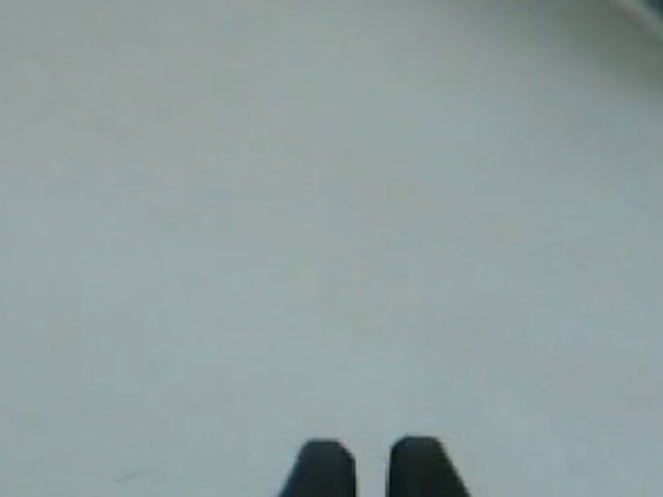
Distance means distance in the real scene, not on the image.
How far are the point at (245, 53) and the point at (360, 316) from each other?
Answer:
The direct distance between the point at (245, 53) and the point at (360, 316) works out to 8.7 cm.
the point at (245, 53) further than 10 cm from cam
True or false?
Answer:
True.
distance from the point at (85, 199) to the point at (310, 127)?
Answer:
The distance separating the point at (85, 199) and the point at (310, 127) is roughly 6.8 cm.
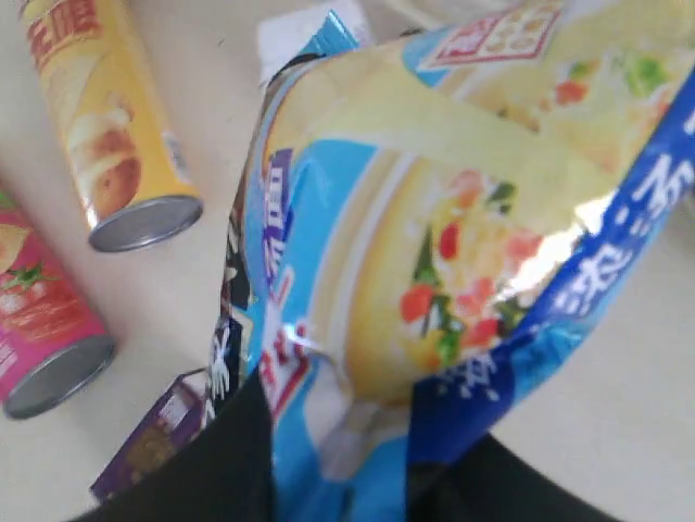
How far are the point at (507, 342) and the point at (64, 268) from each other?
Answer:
The direct distance between the point at (507, 342) and the point at (64, 268) works out to 38.8 cm.
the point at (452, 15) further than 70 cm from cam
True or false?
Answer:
False.
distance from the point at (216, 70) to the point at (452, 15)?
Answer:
The distance separating the point at (216, 70) and the point at (452, 15) is roughly 16.0 cm.
